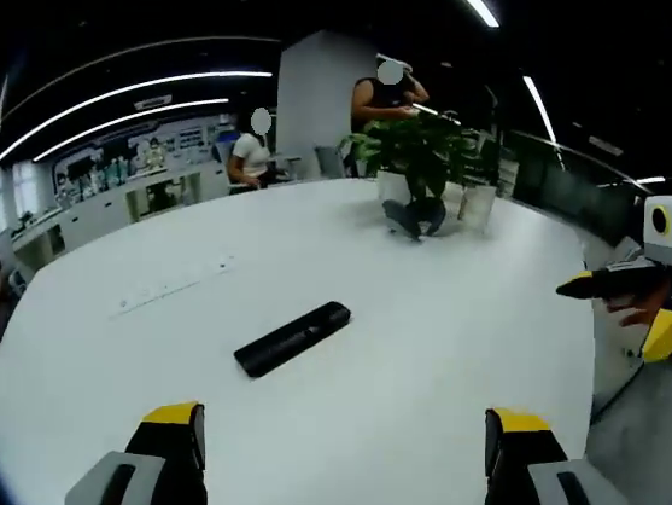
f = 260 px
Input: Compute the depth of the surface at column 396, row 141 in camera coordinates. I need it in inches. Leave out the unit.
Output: 23.7
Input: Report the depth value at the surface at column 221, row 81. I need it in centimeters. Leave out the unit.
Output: 359.3
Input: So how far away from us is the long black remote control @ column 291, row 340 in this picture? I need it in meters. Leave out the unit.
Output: 0.269
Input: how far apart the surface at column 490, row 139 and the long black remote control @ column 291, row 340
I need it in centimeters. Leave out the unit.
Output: 188.4
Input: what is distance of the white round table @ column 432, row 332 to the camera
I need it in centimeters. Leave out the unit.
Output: 29.4
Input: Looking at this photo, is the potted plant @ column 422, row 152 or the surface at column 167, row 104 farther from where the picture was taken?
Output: surface at column 167, row 104
